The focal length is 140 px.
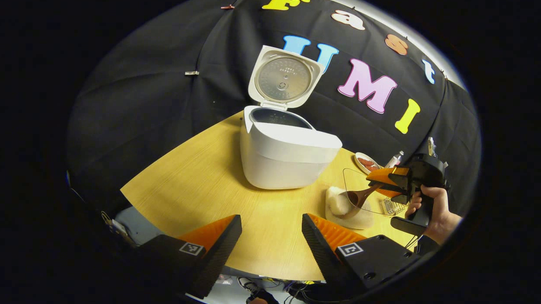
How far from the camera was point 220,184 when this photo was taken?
34.1 cm

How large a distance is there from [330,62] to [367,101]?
350 mm

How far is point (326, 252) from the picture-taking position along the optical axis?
0.07m

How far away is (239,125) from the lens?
651mm

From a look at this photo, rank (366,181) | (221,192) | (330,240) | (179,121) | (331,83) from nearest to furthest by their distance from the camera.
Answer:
(330,240), (221,192), (366,181), (331,83), (179,121)

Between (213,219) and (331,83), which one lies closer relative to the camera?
(213,219)

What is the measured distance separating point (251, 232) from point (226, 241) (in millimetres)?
196

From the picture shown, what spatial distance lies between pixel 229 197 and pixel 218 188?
3.8 centimetres

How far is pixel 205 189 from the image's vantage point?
31.0 cm

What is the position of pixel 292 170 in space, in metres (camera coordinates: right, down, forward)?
(0.050, 0.048, 0.311)

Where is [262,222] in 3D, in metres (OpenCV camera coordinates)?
(-0.019, 0.186, 0.285)

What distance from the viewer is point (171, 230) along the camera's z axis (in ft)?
0.61

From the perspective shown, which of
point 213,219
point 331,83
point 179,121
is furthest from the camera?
point 179,121

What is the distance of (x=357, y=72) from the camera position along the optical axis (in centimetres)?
57.6

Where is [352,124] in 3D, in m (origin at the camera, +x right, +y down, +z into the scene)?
(0.525, -0.204, 0.762)

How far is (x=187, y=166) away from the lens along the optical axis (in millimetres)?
349

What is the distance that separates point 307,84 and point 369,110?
1.756 feet

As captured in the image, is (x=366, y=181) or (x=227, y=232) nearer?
(x=227, y=232)

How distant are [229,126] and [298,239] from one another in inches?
22.22

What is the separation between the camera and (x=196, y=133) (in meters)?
0.93

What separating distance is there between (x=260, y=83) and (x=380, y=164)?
1.05 m

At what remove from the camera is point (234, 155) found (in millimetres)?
458

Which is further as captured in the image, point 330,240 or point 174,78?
point 174,78
